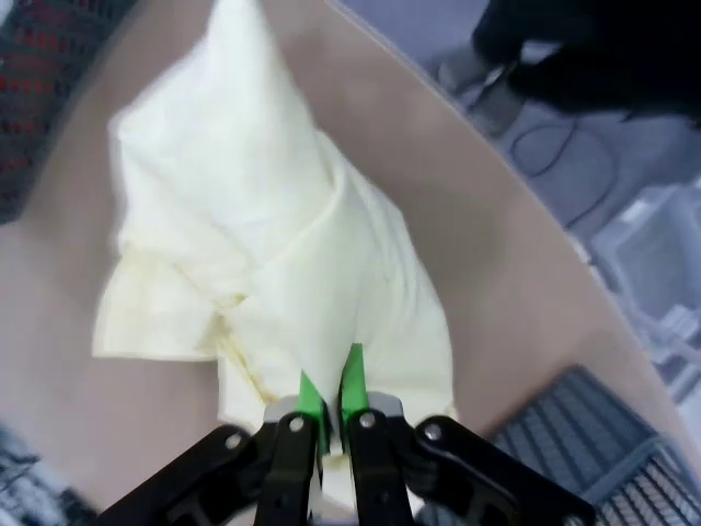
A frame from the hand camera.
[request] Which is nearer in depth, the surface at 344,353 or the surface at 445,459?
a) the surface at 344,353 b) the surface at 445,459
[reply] b
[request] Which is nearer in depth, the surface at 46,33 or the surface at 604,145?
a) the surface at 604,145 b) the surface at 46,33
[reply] b
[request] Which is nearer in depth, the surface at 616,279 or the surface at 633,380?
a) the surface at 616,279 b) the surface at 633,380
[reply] b
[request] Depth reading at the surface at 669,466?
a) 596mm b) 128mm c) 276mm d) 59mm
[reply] c
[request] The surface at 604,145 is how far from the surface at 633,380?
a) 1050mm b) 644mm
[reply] a
